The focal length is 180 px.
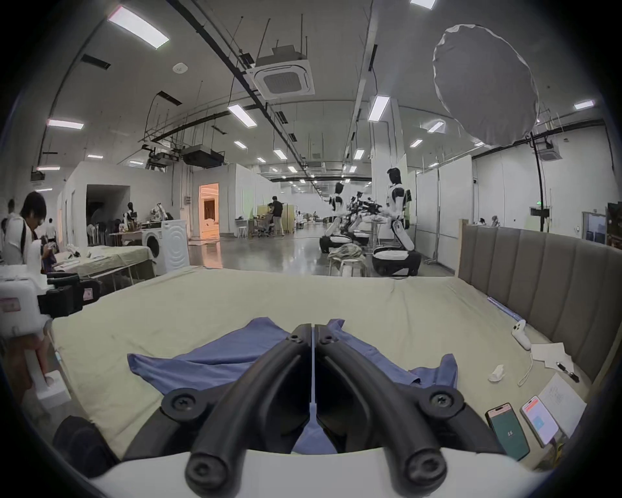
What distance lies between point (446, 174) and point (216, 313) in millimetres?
3454

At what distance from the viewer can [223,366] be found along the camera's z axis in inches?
13.87

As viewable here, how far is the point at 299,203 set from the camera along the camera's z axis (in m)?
6.17

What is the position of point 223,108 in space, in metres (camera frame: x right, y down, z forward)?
(-2.315, -3.713, 3.565)

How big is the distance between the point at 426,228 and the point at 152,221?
483.1 cm

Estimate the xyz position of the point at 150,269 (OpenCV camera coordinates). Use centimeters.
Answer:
(-178.7, 22.2, 153.7)

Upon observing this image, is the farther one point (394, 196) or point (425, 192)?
point (425, 192)

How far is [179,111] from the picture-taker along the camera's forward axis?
3.23m

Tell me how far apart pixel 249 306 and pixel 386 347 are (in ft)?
1.71

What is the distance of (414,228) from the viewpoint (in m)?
3.77

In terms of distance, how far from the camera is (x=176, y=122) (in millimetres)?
3583

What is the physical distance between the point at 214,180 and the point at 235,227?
1.91m

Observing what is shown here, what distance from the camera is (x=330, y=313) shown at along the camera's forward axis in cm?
64.7

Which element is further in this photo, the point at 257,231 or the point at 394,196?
the point at 257,231

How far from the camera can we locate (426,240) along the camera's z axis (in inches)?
126.55

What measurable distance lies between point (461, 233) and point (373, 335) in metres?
0.94

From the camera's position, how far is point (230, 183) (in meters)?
5.77

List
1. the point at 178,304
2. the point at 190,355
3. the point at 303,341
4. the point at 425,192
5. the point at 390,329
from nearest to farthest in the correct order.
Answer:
the point at 303,341 < the point at 190,355 < the point at 390,329 < the point at 178,304 < the point at 425,192

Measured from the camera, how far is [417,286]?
2.840 feet

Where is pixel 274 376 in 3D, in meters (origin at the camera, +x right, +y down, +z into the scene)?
(-0.014, 0.051, 0.061)

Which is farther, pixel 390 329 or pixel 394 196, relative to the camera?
pixel 394 196

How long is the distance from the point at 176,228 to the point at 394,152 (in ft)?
17.64

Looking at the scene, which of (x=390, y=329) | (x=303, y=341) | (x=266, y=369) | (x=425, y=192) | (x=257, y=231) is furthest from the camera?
(x=257, y=231)
